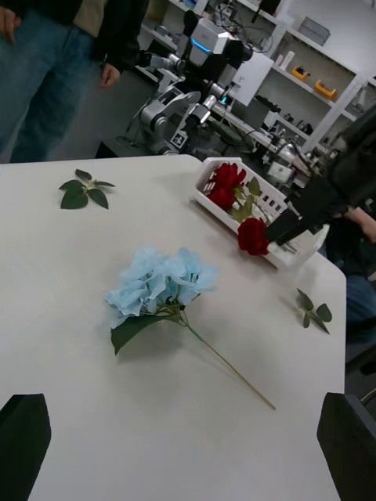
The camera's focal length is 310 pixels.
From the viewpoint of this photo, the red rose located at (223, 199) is 83.3 cm away.
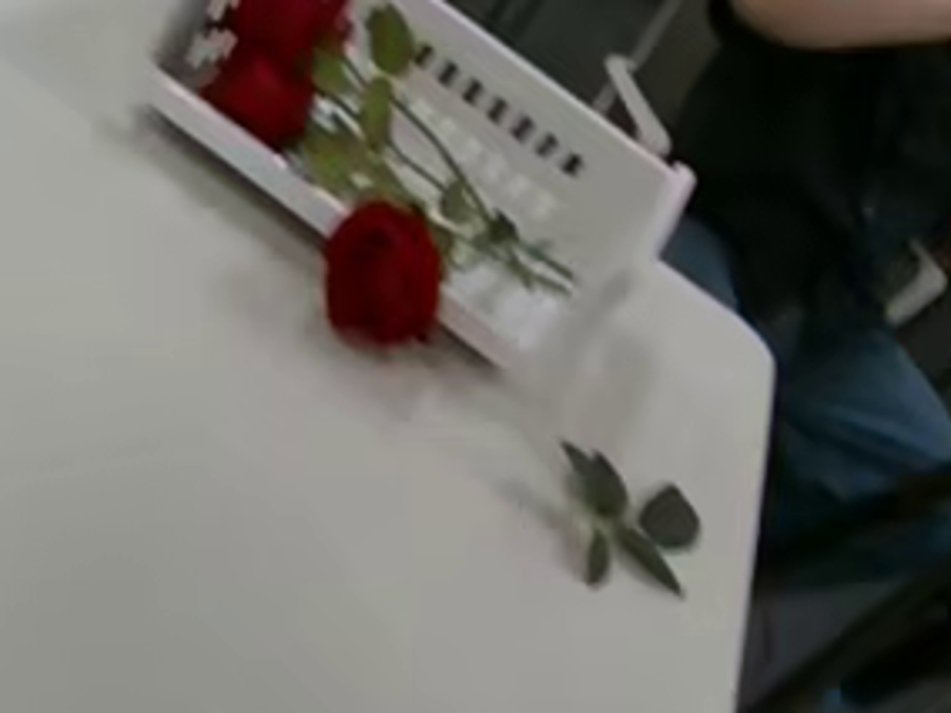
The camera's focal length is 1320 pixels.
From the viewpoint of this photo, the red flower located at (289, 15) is 89.3 cm away.
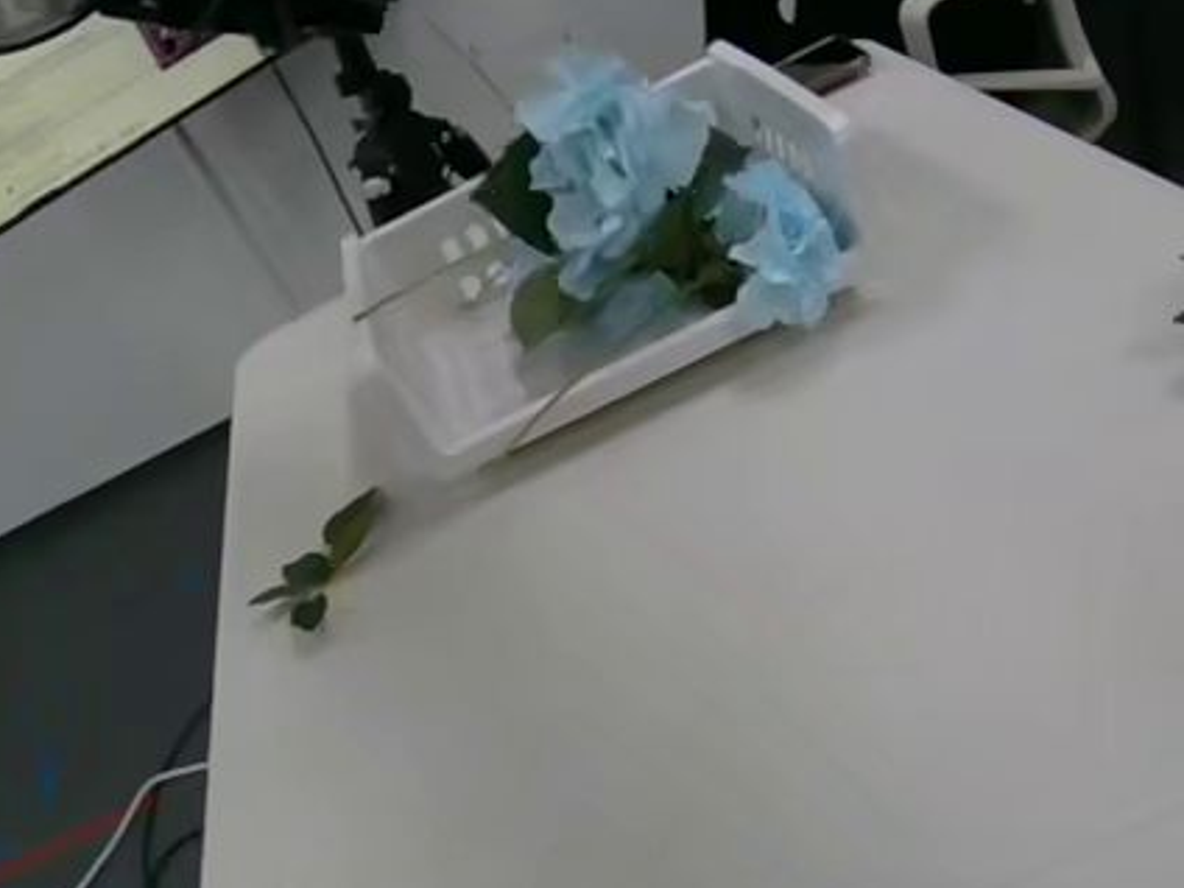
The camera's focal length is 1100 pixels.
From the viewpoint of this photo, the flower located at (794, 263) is 72.3 cm away.
